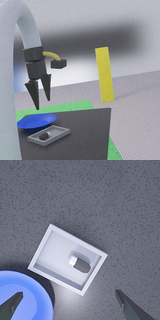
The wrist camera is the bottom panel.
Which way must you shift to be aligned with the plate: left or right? Left, that's it.
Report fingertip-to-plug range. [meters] Close to 0.097 meters.
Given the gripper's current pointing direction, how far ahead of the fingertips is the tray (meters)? Approximately 0.116 meters.
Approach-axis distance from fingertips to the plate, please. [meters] Close to 0.113 meters.
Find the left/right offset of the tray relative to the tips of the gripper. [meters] 0.026 meters to the left.
